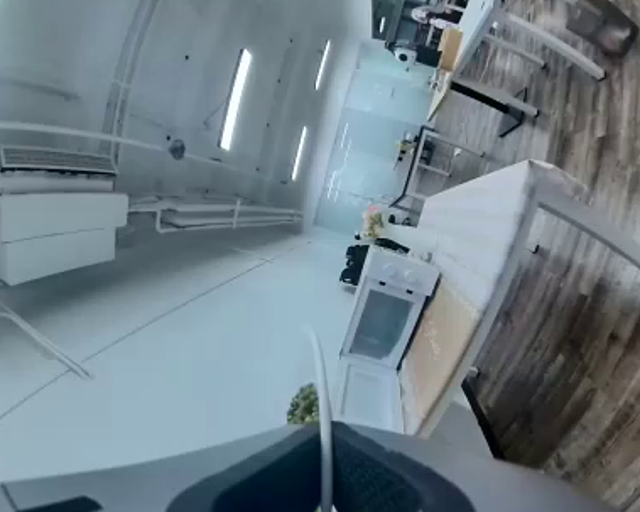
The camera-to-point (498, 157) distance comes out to 2.09 m.
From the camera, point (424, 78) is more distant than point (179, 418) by 4.28 m.
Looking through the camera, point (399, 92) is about 5.20 m away.
